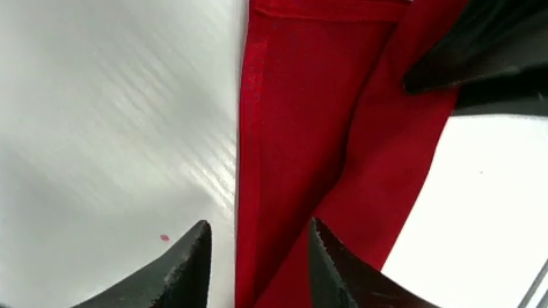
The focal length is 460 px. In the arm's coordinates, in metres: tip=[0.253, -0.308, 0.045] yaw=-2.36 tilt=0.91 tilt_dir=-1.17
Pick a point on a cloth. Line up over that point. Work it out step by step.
Cloth: at (337, 146)
Spot straight below the gripper: (217, 214)
Gap right in the image ≈ 0.057 m
Gap up in the image ≈ 0.026 m
Image right, in the arm's axes = (cos(yaw), sin(yaw)) = (cos(-2.36), sin(-2.36)) = (-0.710, -0.704)
Image up, in the arm's axes = (-sin(yaw), cos(yaw)) = (0.704, -0.710)
Move = gap right × image right + gap up × image up = 0.057 × (-0.710, -0.704) + 0.026 × (0.704, -0.710) = (-0.022, -0.059) m
New position = tip + move = (0.253, -0.308) + (-0.022, -0.059) = (0.231, -0.367) m
Distance to move = √((-0.022)² + (-0.059)²) = 0.063 m
Lined up before the move (within 0.02 m)? 0.063 ≥ 0.02, so no
